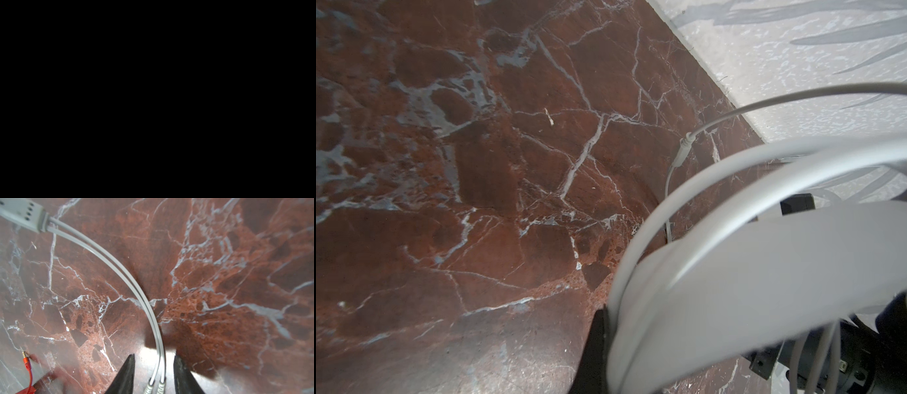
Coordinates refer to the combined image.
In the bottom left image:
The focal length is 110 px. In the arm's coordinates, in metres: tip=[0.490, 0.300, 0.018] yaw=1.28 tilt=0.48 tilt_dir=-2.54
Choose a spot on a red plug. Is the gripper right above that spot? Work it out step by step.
Red plug: pixel (26, 361)
Going straight down, the gripper lands at: (155, 352)
Error right in the picture ~ -0.248 m
Error up in the picture ~ -0.076 m
Picture right, in the arm's axes = (cos(yaw), sin(yaw)) = (cos(1.28), sin(1.28)) = (0.287, 0.958)
Picture up, in the arm's axes = (-sin(yaw), cos(yaw)) = (-0.958, 0.287)
Move = error right * picture right + error up * picture up = -0.248 * (0.287, 0.958) + (-0.076) * (-0.958, 0.287) = (0.002, -0.259) m
New position = tip + move = (0.490, 0.300) + (0.002, -0.259) = (0.492, 0.041) m
Length of the move = sqrt(0.002**2 + (-0.259)**2) = 0.259 m
Lined up (within 0.02 m)? 0.259 >= 0.02, so no
